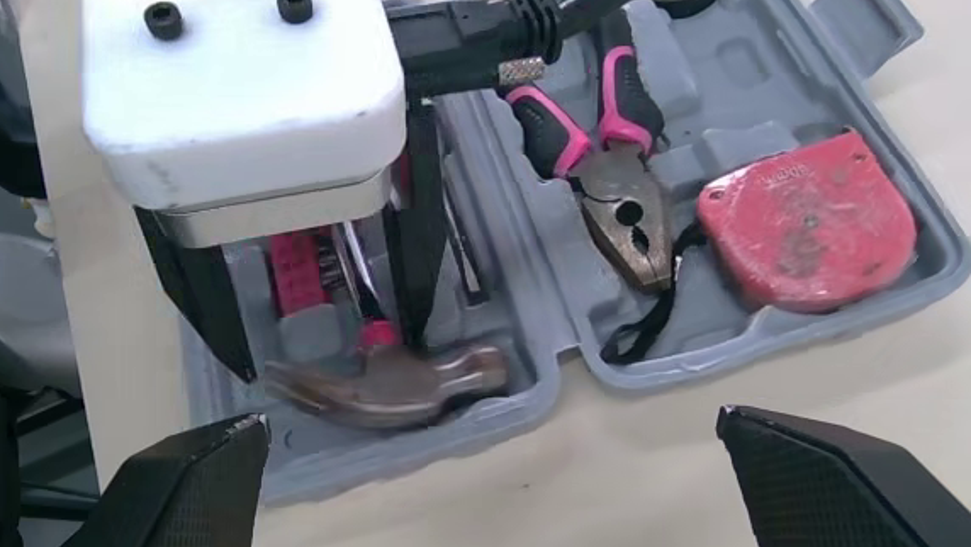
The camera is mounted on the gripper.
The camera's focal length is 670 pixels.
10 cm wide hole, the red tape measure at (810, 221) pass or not Yes
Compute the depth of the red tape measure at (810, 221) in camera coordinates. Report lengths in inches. I'd estimate 8.4 in.
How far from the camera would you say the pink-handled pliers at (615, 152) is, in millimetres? The depth is 235 mm.
